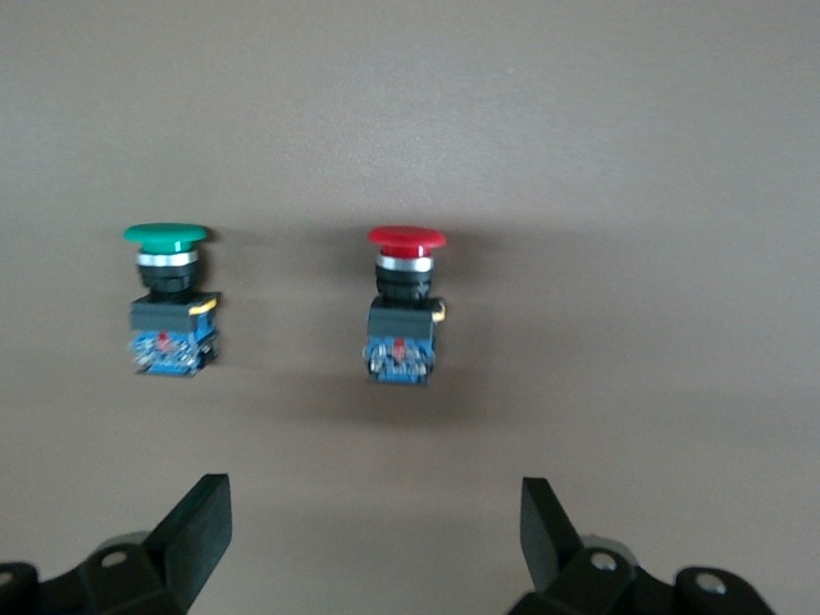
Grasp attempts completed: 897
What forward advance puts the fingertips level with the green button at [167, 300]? roughly 0.105 meters
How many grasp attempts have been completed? 897 grasp attempts
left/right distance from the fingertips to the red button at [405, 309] 0.008 meters to the right
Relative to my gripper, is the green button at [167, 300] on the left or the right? left
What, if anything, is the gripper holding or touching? The gripper is not holding or touching anything.
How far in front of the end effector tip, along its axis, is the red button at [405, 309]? roughly 0.092 meters
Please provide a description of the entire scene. Two push-button switches, one with a green cap and one with a red cap, lie on a plain greyish surface. Each has a silver-coloured ring, a dark body and a blue section at its base. The two black jaws of a gripper are visible at the lower edge of the photo.
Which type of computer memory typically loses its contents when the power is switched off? Random-access memory (RAM)
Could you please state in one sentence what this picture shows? The picture shows a green-capped and a red-capped push-button switch lying on a plain grey surface, with the black jaws of a gripper in the foreground.
